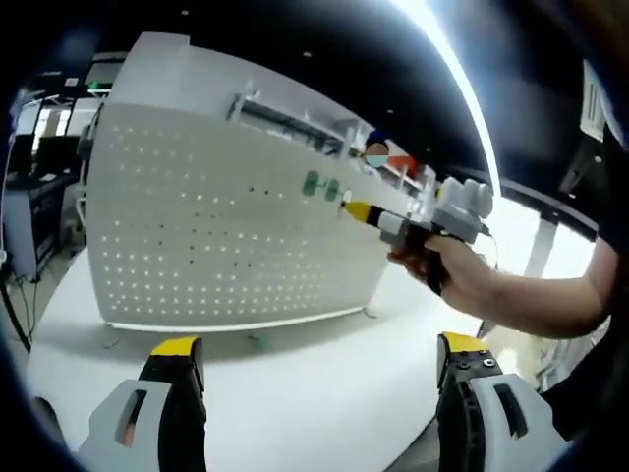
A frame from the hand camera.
Let me know the depth of the spot at pixel (177, 217).

about 9.9 inches

Tell me the distance from the camera to the spot at pixel (205, 188).

about 10.3 inches

Distance of the spot at pixel (320, 122) from the lens?

about 112.4 inches

How far into the scene is the spot at pixel (333, 147), counting from the camera?

about 121.8 inches

